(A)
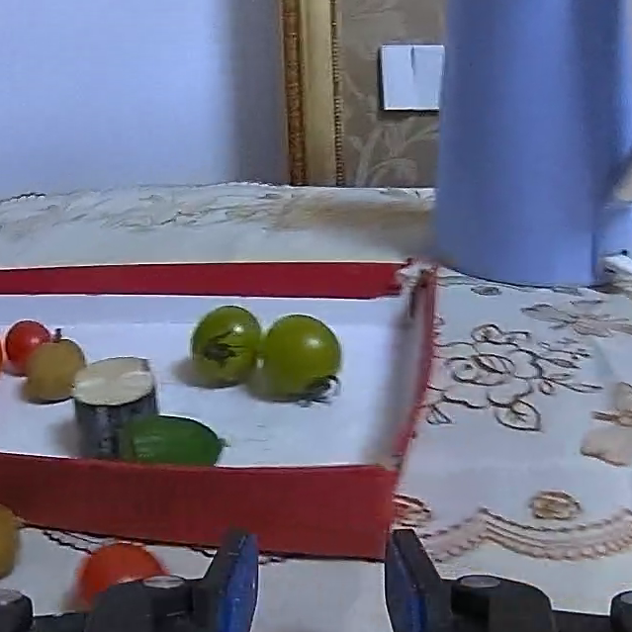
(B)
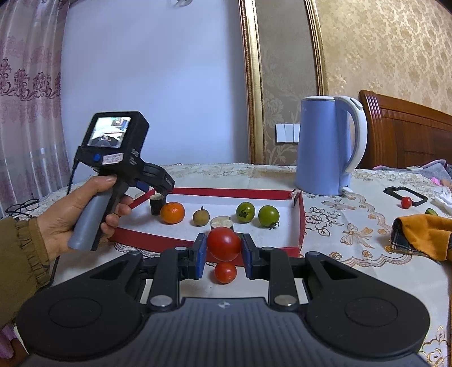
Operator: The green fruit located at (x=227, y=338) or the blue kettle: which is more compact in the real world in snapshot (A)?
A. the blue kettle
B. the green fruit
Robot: B. the green fruit
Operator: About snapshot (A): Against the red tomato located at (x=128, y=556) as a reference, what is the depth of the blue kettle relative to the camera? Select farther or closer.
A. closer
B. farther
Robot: B. farther
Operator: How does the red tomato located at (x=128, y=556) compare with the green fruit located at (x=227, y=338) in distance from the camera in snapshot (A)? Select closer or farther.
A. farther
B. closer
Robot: B. closer
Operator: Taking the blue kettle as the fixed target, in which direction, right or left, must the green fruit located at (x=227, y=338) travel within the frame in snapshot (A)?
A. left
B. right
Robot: B. right
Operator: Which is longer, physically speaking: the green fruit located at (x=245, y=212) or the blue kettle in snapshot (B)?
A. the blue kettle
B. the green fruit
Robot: A. the blue kettle
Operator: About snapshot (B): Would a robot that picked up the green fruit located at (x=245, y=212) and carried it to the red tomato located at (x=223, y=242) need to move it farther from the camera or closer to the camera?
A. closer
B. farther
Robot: A. closer
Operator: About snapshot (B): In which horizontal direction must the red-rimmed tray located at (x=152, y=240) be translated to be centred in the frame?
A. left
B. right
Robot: B. right
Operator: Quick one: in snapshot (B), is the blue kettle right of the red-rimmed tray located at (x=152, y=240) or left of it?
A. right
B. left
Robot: A. right
